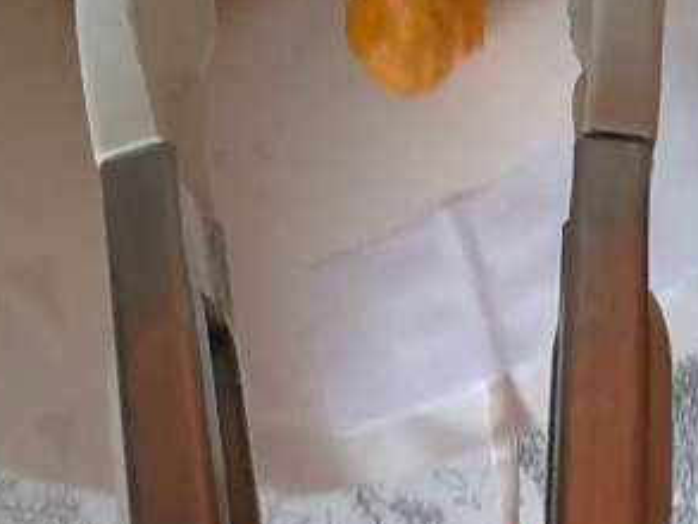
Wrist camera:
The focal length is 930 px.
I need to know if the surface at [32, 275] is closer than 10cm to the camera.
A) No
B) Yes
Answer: A
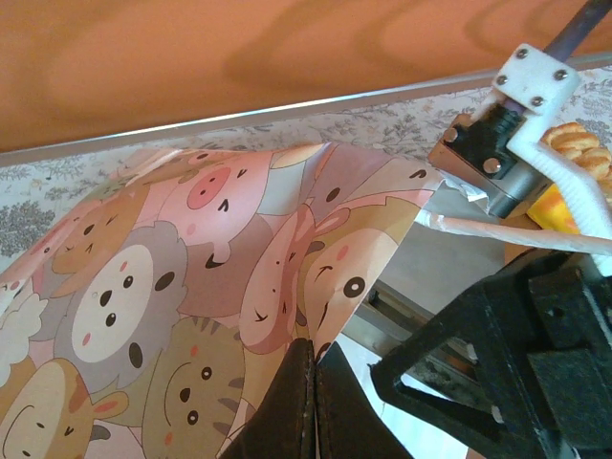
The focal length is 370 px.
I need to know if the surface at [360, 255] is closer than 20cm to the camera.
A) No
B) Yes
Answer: B
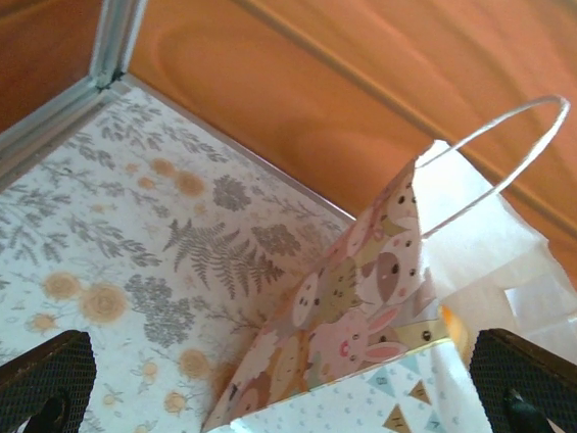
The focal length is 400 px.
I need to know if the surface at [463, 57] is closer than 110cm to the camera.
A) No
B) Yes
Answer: B
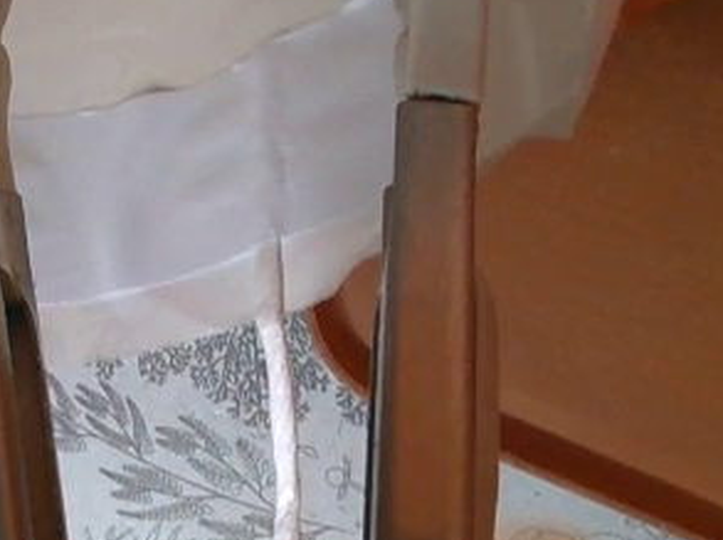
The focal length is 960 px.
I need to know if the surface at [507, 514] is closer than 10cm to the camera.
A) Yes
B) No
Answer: B
